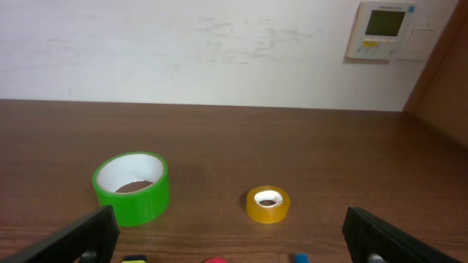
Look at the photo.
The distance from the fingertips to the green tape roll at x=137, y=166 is 28.0 cm.
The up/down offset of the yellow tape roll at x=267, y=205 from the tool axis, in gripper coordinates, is 15.4 cm down.
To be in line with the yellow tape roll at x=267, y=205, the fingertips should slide 4.7 cm right.
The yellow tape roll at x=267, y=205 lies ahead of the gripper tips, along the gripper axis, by 17.7 cm.
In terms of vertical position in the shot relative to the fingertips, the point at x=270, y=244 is further down.
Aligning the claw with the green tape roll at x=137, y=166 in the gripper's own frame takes 13.7 cm left and 11.7 cm down.
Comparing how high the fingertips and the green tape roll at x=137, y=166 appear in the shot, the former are lower.
